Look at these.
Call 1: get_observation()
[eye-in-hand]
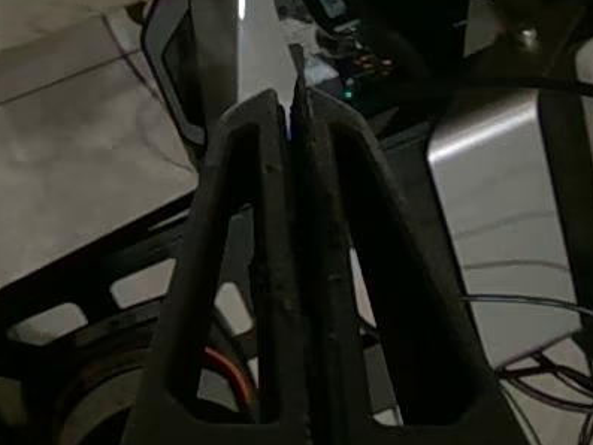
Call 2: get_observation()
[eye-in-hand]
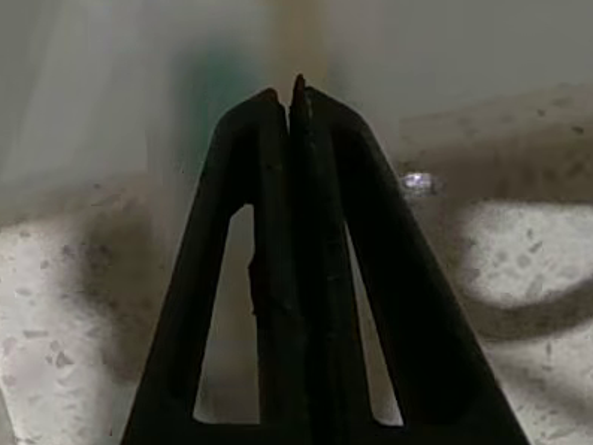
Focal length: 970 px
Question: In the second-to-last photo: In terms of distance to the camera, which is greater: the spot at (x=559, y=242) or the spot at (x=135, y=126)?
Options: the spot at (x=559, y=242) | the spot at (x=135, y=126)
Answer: the spot at (x=135, y=126)

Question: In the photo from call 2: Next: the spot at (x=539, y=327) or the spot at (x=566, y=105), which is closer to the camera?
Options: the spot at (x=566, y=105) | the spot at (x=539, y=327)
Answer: the spot at (x=566, y=105)

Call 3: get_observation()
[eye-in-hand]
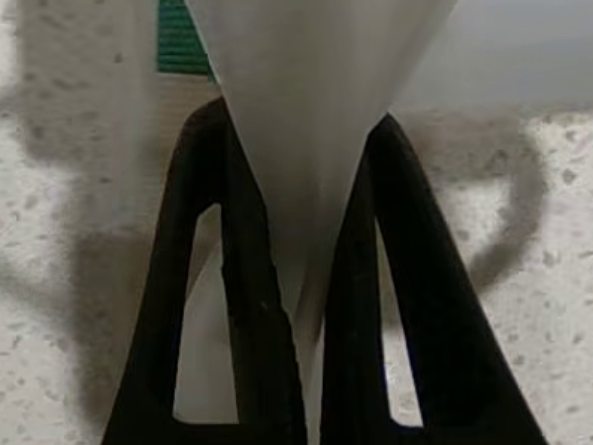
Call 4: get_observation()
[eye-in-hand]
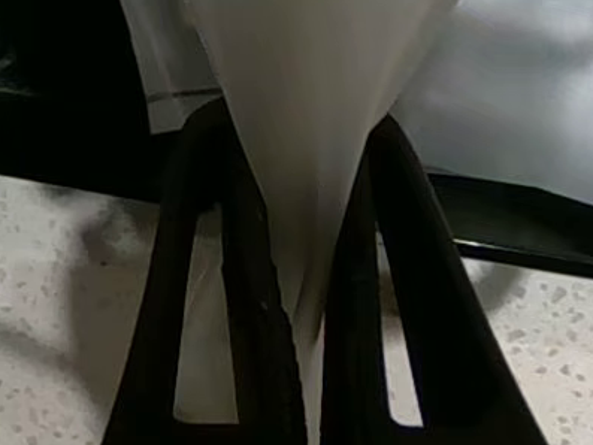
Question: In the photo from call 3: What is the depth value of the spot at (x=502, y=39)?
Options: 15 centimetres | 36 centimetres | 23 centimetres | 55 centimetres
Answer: 23 centimetres

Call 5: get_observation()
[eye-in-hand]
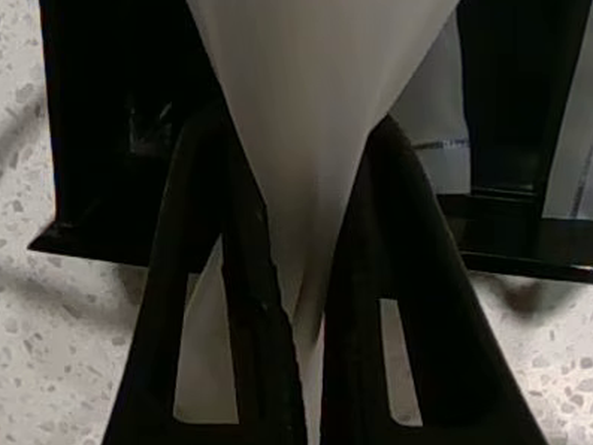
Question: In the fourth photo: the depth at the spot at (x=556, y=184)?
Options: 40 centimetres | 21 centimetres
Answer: 21 centimetres

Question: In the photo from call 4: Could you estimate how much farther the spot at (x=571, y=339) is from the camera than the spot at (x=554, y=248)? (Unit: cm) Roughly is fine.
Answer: 6 centimetres.

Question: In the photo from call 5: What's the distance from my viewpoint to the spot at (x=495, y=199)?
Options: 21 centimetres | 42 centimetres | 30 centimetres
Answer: 21 centimetres

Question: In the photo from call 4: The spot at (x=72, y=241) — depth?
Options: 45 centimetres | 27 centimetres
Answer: 27 centimetres

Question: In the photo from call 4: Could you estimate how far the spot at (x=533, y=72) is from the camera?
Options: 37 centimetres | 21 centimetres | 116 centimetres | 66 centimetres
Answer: 21 centimetres

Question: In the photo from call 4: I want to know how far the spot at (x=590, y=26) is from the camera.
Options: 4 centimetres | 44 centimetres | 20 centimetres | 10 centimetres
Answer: 20 centimetres

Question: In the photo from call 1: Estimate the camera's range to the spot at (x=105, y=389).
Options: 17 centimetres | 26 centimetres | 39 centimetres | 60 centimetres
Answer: 39 centimetres

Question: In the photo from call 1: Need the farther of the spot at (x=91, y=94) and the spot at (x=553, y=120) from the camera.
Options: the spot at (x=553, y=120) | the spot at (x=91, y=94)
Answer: the spot at (x=91, y=94)

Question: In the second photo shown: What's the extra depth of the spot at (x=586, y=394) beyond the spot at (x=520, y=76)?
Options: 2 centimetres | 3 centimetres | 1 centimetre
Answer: 3 centimetres

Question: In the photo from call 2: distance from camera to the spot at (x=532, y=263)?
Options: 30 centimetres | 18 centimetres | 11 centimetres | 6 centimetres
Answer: 18 centimetres

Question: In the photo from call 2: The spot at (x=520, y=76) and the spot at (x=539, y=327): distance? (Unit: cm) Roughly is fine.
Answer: 5 centimetres.

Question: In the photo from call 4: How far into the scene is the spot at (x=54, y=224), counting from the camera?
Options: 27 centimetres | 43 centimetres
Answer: 27 centimetres

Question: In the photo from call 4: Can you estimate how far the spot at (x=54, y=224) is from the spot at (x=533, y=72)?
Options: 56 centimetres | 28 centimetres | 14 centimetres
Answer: 14 centimetres

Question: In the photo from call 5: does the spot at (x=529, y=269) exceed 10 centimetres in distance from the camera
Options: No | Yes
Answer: Yes

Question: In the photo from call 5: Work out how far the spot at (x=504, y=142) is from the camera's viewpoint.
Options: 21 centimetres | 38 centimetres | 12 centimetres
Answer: 21 centimetres

